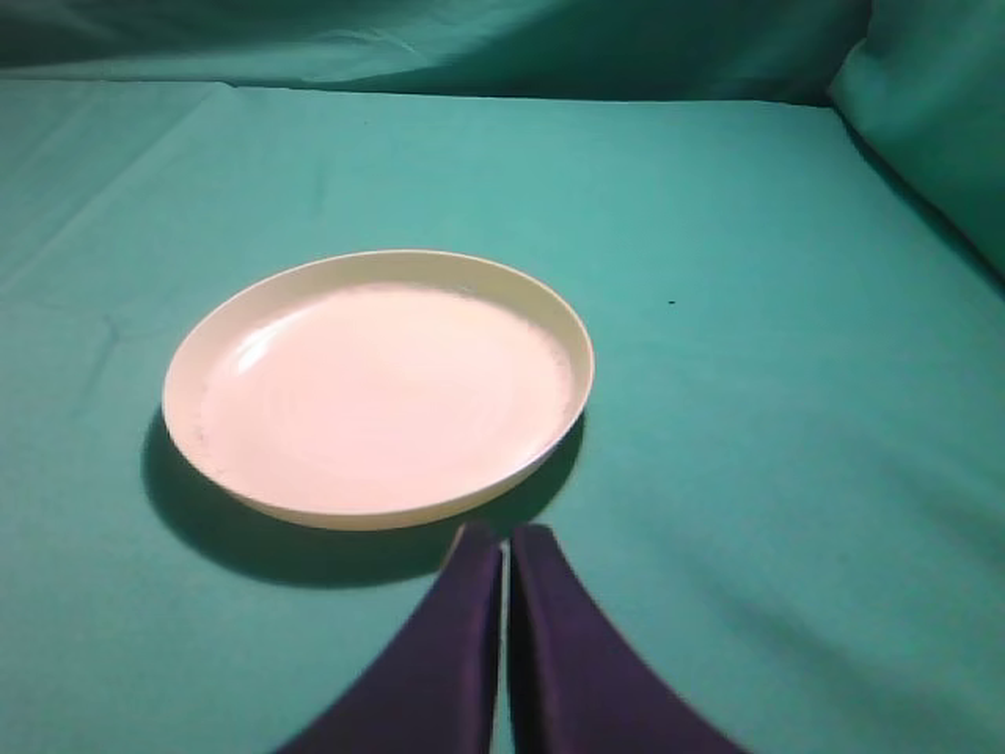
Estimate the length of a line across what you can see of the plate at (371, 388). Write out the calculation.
True size ≈ 17.5 cm
Edges: (164, 389), (589, 389)
Size in the image = 589 - 164 = 425 px
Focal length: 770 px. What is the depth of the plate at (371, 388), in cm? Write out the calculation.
Depth = focal length * true size / size in the image = 770 * 17.5 / 425 = 31.7 cm
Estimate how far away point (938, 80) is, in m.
0.46
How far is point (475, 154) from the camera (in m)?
0.56
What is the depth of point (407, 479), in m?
0.30
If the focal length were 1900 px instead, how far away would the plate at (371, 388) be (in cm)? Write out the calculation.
Depth = focal length * true size / size in the image = 1900 * 17.5 / 425 = 78.2 cm
